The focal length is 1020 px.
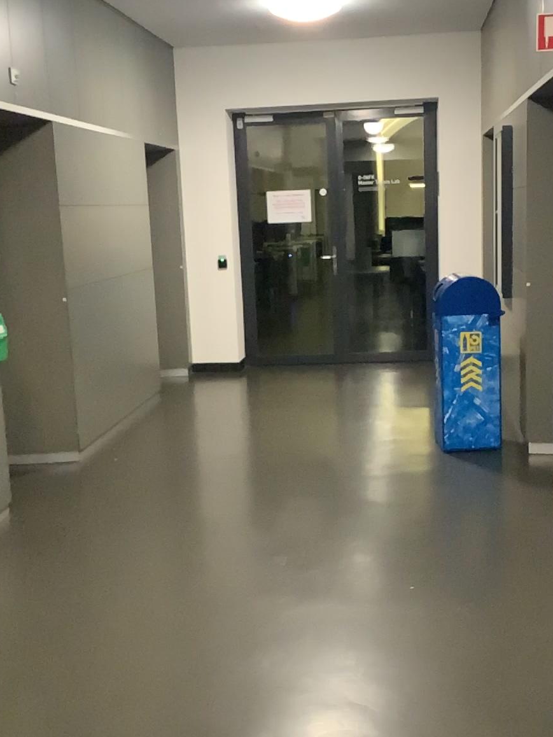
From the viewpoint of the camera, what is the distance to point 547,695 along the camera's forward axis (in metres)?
3.10

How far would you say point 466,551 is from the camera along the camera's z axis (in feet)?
14.4

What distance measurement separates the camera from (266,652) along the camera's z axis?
3.52 metres

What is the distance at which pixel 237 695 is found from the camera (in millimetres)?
3213

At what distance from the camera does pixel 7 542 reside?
4.77 m

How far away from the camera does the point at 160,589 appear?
4132 millimetres

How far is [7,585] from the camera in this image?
13.9 ft

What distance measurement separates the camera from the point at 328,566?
14.2 ft
